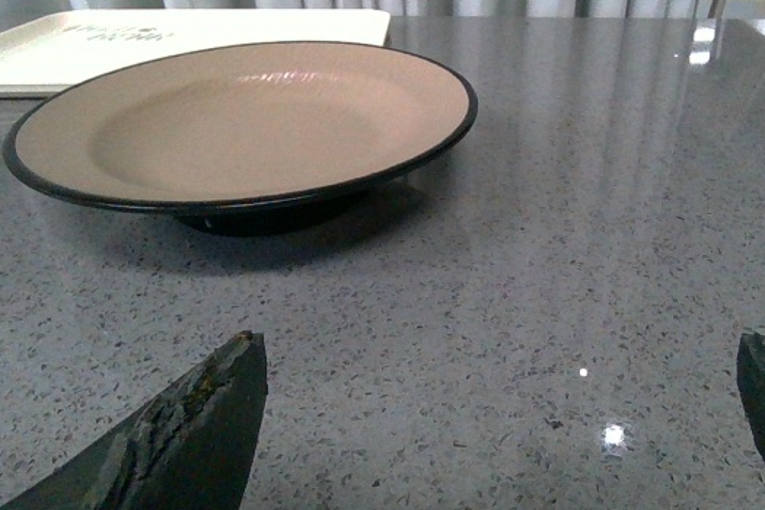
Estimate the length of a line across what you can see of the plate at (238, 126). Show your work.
Actual size ≈ 20.4 cm
Opposite edges: (7, 165), (475, 116)
Apparent size = √((475 - 7)² + (165 - 116)²) = 471 px
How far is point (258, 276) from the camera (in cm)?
25.4
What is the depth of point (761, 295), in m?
0.242
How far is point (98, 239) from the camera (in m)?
0.280
